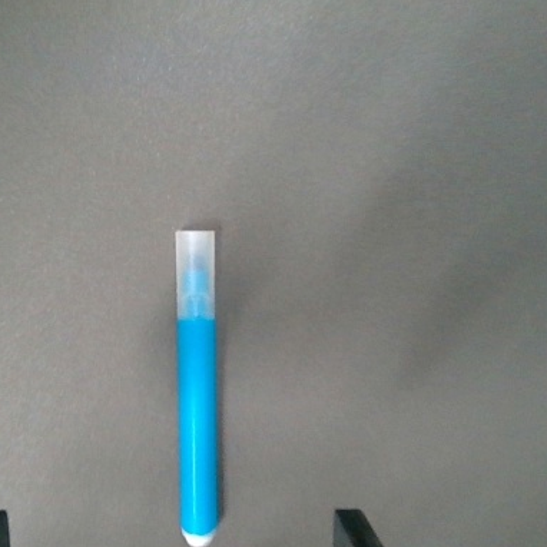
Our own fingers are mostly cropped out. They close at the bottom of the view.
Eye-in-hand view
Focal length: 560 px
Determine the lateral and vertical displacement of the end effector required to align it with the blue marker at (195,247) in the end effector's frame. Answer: right: 0.4 in; up: 3.4 in
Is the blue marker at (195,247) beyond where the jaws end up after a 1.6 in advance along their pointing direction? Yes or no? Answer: yes
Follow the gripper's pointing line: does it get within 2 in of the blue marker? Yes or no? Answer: no
